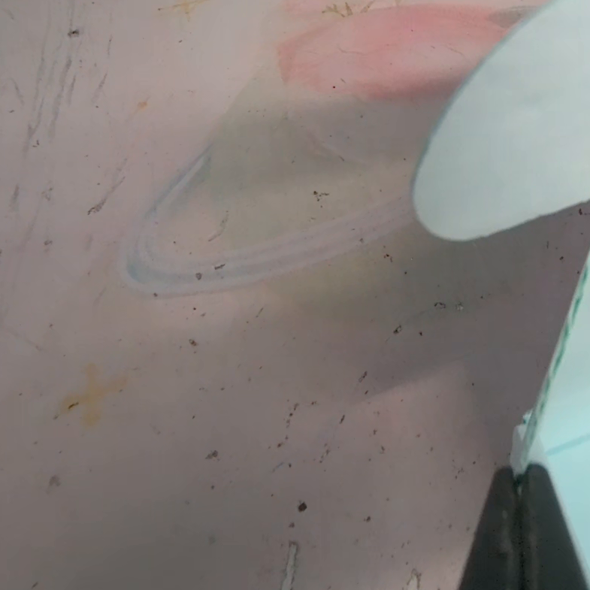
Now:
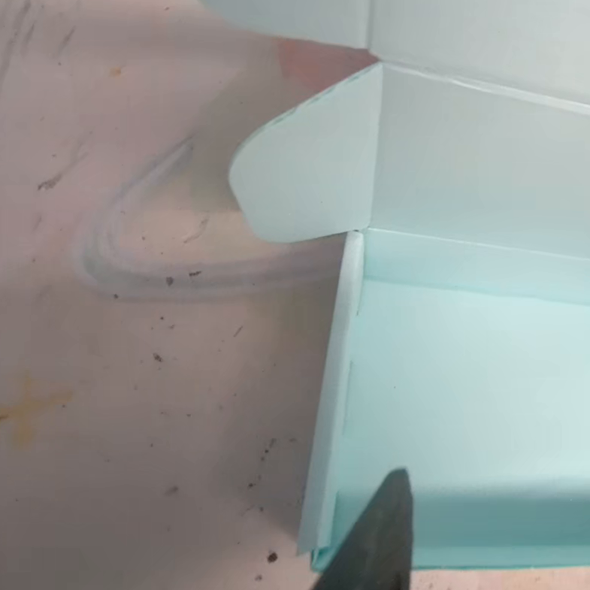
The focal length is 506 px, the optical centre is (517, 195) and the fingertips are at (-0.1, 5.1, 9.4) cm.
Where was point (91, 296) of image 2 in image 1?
[136, 297]
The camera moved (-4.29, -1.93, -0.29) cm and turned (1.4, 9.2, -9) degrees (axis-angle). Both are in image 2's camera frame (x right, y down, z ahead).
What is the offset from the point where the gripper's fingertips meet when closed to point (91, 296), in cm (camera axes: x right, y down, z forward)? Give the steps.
Match in image 1: (136, 297)
Lens distortion: small
Without the rotation = (136, 297) rotated by (-1.4, -9.2, 9) degrees = (-27, 249)
Parallax in x = -27 - 91 = -118 px
Pixels from centre = -27 - 517 = -544 px
Depth = (focal length · move right - pixels from centre · move ahead) / parallax = (506 · (-4.29) - (-544) · (-0.29)) / (-118) = (-2170.74 - 157.76) / (-118) = -2328.5 / (-118) = 19.7 cm
Right of the camera ≈ -16.5 cm
Down from the camera ≈ 3.6 cm
Offset = (right, down, depth) - fingertips = (-16.5, 3.6, 19.7) - (-0.1, 5.1, 9.4) = (-16.4, -1.5, 10.3) cm
Between the fingers? no
